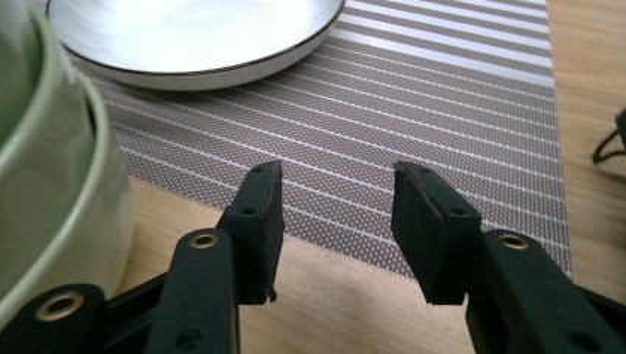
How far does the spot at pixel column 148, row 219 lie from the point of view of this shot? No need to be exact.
The spot at pixel column 148, row 219 lies at roughly 14 centimeters from the camera.
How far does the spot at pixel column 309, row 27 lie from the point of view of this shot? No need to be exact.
The spot at pixel column 309, row 27 lies at roughly 22 centimeters from the camera.
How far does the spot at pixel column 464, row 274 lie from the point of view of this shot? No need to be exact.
The spot at pixel column 464, row 274 lies at roughly 8 centimeters from the camera.
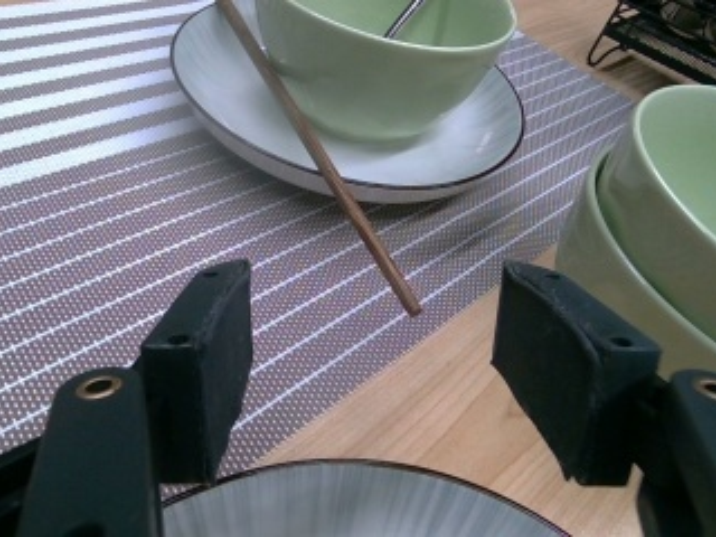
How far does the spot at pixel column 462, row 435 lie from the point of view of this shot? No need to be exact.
The spot at pixel column 462, row 435 lies at roughly 17 centimeters from the camera.
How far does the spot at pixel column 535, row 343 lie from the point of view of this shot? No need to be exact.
The spot at pixel column 535, row 343 lies at roughly 9 centimeters from the camera.
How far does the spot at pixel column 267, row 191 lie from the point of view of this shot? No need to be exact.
The spot at pixel column 267, row 191 lies at roughly 22 centimeters from the camera.
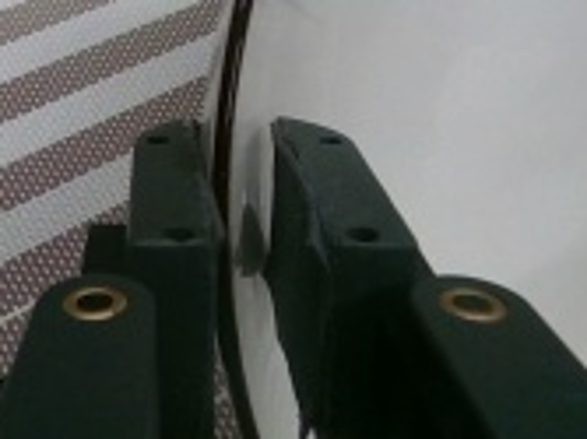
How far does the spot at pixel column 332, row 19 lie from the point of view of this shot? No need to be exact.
The spot at pixel column 332, row 19 lies at roughly 12 centimeters from the camera.
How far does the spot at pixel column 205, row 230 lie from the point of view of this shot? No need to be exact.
The spot at pixel column 205, row 230 lies at roughly 8 centimeters from the camera.
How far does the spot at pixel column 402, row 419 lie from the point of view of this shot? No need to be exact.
The spot at pixel column 402, row 419 lies at roughly 8 centimeters from the camera.
